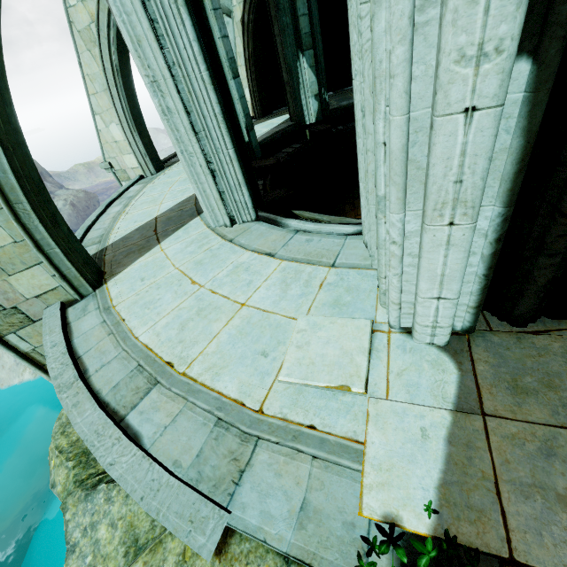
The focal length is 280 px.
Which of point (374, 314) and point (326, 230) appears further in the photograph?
point (326, 230)

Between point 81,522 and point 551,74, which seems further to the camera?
point 81,522

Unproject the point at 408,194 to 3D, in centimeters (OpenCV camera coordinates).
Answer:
(84, -60, 190)

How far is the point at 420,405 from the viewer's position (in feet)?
7.24

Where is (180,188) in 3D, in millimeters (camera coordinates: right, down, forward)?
(-2786, -2571, 7652)

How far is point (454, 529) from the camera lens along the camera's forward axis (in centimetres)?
166

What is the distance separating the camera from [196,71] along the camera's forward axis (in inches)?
148

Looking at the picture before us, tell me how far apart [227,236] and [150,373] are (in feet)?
8.71

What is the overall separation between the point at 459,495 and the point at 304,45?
1065 cm

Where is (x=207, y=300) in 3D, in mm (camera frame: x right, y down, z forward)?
(-1018, 232, 3811)

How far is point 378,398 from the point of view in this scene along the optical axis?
2.33 m

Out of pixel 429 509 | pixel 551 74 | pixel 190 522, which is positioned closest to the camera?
pixel 551 74

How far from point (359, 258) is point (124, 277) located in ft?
12.6

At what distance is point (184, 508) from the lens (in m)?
2.00

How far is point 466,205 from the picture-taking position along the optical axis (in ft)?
5.45

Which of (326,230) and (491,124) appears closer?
(491,124)

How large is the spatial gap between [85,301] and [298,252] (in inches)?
137

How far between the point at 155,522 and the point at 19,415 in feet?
107

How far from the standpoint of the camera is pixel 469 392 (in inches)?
86.8

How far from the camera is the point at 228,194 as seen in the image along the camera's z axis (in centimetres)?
485

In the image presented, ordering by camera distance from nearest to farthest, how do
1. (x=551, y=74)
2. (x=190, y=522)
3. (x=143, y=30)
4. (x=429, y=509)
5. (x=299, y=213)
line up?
(x=551, y=74), (x=429, y=509), (x=190, y=522), (x=143, y=30), (x=299, y=213)

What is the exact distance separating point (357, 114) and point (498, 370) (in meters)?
2.63

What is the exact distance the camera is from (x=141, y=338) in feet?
11.7
